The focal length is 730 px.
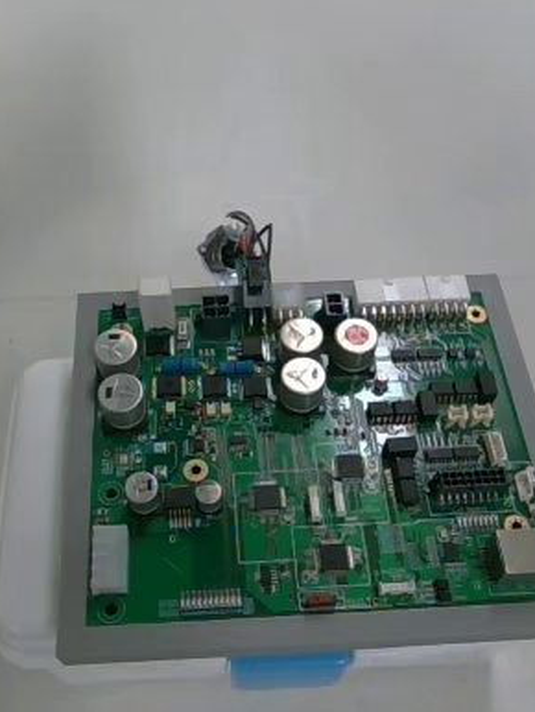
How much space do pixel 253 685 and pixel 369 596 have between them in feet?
0.29

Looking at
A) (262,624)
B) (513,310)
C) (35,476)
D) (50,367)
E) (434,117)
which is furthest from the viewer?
(434,117)

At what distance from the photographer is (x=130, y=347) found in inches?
11.47

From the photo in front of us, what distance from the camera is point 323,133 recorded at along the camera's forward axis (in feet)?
2.03

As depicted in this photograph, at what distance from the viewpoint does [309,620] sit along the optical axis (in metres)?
0.25

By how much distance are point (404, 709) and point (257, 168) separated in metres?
0.41

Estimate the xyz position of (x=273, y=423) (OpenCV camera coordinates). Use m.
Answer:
(0.002, 0.027, 0.290)

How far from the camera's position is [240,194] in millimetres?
572

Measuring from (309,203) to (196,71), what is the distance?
19.5 cm

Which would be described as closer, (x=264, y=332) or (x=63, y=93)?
(x=264, y=332)

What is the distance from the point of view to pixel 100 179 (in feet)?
1.89

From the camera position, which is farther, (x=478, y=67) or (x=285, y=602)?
(x=478, y=67)

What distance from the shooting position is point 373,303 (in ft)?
1.04

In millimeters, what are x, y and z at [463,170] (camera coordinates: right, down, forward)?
(155, -146, 598)

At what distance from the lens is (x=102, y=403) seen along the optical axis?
0.28 meters

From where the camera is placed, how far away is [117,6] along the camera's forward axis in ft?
2.37

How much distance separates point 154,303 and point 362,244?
277 mm

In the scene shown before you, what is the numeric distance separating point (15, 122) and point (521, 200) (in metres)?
0.42

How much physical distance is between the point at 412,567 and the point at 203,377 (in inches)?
4.38

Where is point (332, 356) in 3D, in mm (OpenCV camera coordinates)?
(27, 1, 303)

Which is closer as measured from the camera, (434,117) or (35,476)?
(35,476)

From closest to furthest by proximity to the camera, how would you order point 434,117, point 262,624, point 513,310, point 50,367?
point 262,624
point 50,367
point 513,310
point 434,117

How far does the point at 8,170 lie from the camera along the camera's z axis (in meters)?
0.58
